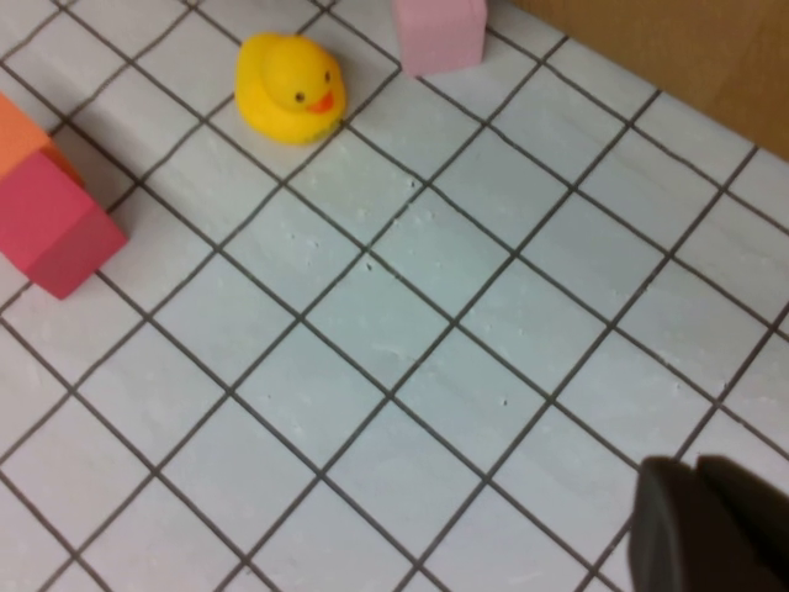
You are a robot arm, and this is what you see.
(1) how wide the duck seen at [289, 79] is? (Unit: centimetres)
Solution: 4.7 centimetres
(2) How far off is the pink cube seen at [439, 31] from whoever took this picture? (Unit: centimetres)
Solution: 31.1 centimetres
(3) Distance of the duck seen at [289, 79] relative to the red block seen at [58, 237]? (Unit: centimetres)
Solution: 10.6 centimetres
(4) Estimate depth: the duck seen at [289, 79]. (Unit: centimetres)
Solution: 29.4 centimetres
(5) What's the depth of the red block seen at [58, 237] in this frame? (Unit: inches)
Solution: 11.0 inches
